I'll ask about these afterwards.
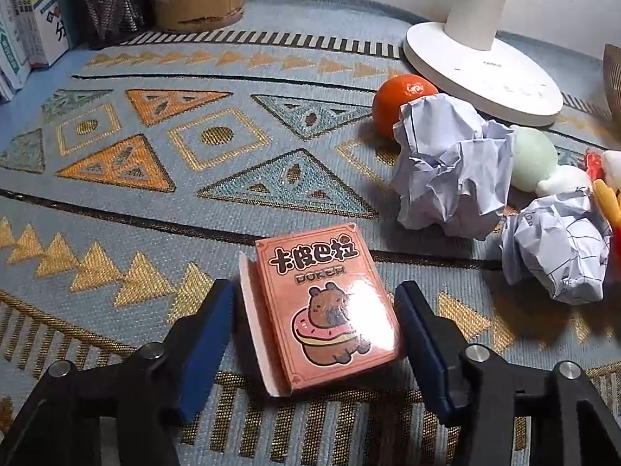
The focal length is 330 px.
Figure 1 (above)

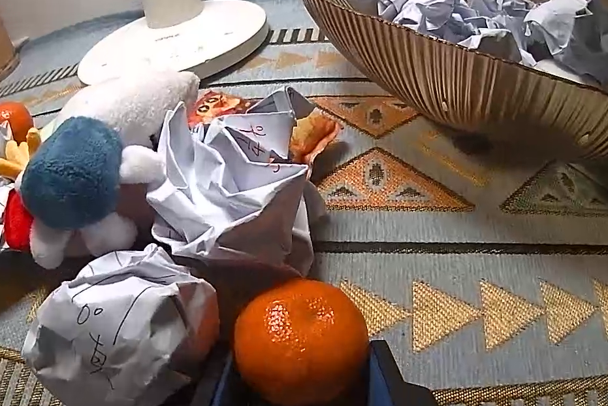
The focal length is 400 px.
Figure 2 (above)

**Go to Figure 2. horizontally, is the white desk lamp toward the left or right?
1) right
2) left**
2

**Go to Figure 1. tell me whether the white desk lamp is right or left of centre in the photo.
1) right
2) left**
1

